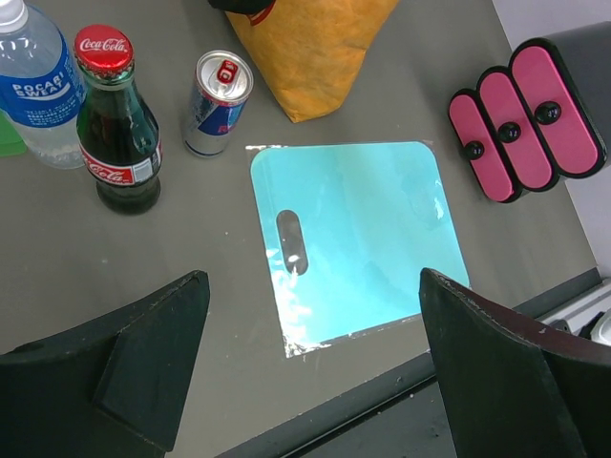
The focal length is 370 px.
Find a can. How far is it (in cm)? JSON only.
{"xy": [223, 76], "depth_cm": 33.5}
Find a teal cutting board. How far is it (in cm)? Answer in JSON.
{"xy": [369, 205], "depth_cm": 52.6}
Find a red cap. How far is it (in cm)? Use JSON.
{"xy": [102, 50], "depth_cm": 18.8}
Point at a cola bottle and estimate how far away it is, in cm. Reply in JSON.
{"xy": [117, 129], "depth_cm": 24.4}
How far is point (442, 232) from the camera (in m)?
0.566
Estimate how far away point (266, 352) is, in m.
0.429
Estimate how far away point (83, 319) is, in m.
0.367
